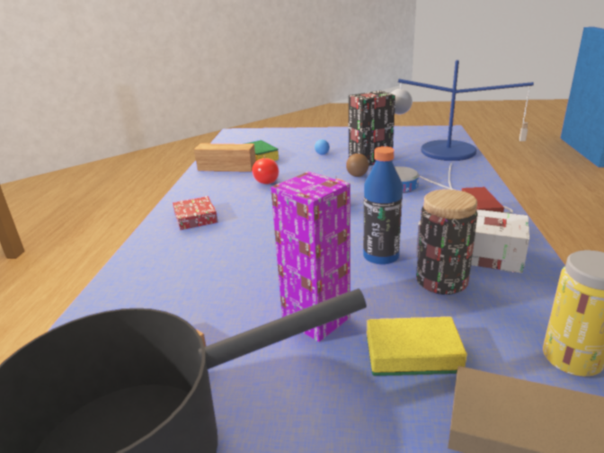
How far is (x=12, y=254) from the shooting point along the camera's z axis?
2.472 m

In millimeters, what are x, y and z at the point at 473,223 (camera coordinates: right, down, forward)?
(242, -5, 654)

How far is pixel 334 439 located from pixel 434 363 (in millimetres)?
152

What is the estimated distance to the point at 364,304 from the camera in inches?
18.83

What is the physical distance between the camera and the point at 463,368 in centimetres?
53.2

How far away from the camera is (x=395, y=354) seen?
0.557 meters

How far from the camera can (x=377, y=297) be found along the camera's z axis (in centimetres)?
71.0

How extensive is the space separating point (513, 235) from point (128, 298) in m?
0.613

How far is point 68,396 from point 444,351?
1.422 feet

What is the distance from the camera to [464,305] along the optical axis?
68.2cm

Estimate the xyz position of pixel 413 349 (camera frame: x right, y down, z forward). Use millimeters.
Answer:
(136, 149, 563)

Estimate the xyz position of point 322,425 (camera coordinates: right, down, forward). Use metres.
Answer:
(0.022, 0.217, 0.512)

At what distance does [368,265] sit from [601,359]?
1.187 feet

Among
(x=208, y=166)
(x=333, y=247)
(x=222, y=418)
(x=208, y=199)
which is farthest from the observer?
(x=208, y=166)

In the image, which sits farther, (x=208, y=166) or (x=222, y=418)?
(x=208, y=166)

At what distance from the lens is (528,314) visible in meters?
0.656

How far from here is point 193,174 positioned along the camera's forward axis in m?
1.214

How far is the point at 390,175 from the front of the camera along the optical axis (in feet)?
2.394

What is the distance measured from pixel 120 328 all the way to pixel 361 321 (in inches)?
12.43

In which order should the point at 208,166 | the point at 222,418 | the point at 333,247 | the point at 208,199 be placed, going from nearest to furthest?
the point at 222,418, the point at 333,247, the point at 208,199, the point at 208,166

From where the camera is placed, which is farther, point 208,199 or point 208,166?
point 208,166

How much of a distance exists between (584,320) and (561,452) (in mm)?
151
